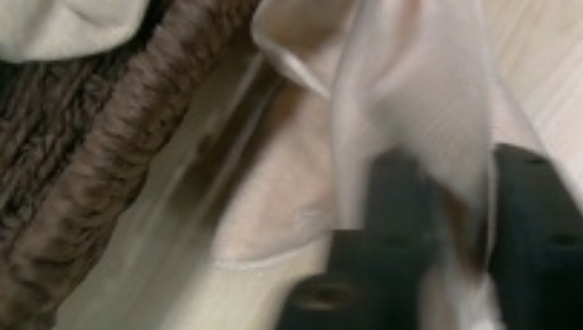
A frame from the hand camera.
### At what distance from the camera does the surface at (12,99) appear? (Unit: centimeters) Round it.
21

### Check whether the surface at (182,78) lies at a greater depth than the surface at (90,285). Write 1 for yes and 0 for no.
0

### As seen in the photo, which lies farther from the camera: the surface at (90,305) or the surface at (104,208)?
surface at (90,305)

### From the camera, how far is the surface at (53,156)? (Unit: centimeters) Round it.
21

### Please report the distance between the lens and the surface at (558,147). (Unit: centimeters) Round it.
23

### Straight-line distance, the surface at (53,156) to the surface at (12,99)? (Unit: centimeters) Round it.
2

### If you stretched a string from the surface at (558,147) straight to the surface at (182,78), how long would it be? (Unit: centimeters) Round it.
17

